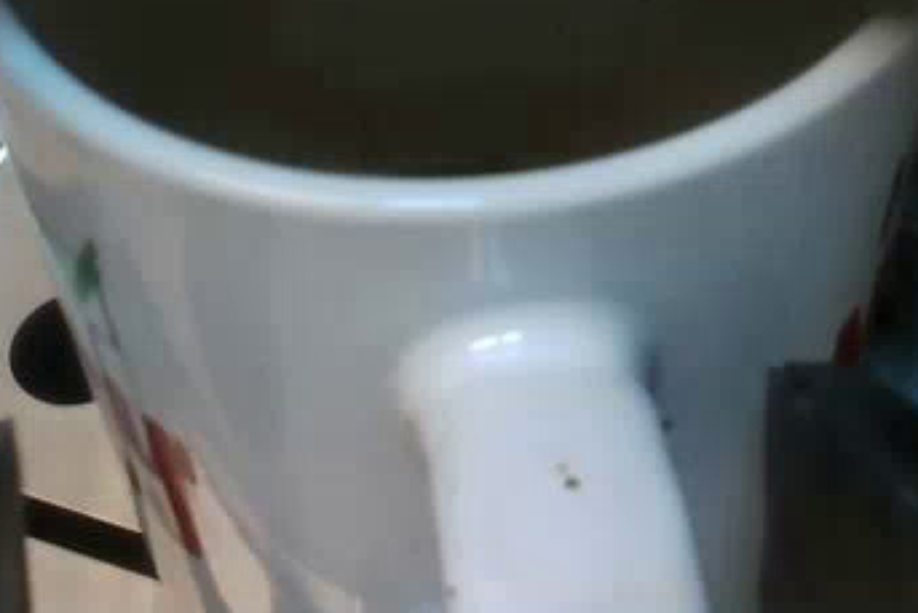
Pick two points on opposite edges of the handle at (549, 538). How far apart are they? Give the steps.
Real size ≈ 1.6 cm
Endpoints: (436, 554), (686, 521)
Size in pixels = √((686 - 436)² + (554 - 521)²) = 252 px
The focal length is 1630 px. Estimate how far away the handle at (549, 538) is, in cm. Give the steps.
Distance = focal length × real size / size in pixels = 1630 × 1.6 / 252 = 10.3 cm
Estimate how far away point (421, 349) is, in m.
0.11
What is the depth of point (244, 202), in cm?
10.9
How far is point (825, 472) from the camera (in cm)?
10.5
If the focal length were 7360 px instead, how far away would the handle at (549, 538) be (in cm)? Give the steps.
Distance = focal length × real size / size in pixels = 7360 × 1.6 / 252 = 46.7 cm
